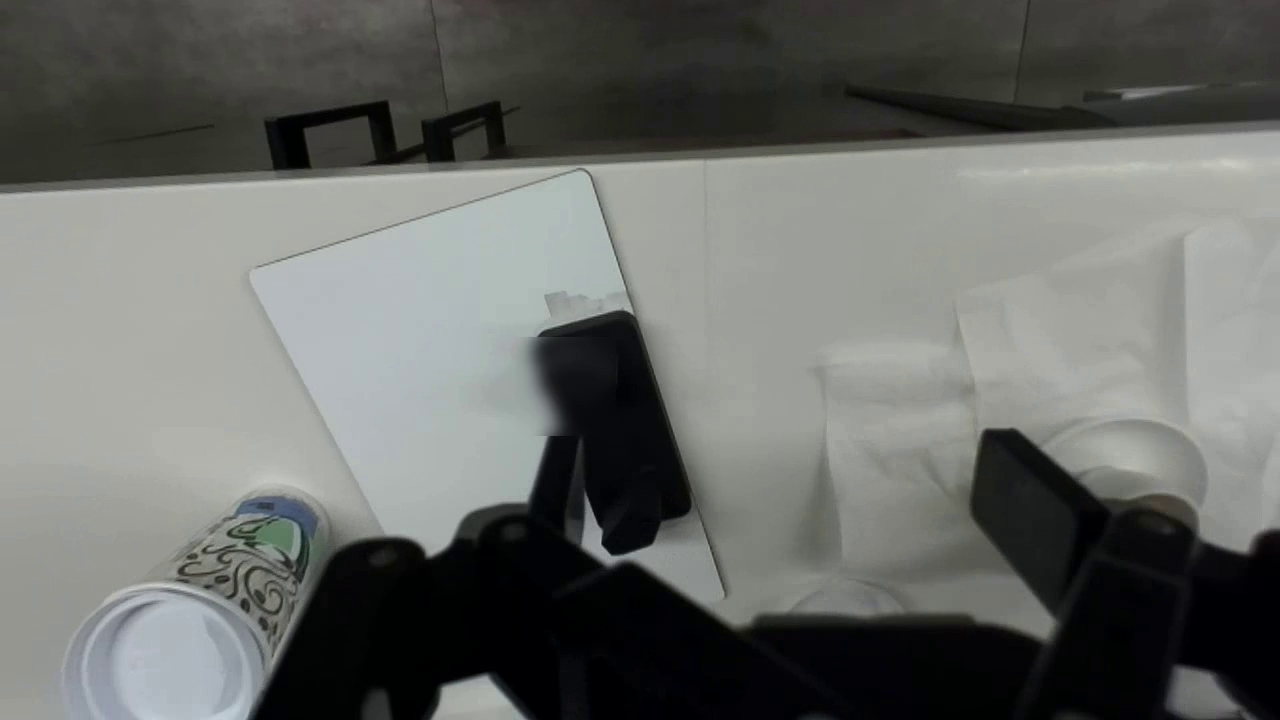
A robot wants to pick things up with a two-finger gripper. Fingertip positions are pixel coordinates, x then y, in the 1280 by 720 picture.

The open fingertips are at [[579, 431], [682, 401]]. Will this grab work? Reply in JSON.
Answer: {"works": true}

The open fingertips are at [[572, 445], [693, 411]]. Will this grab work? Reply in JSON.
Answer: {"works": true}

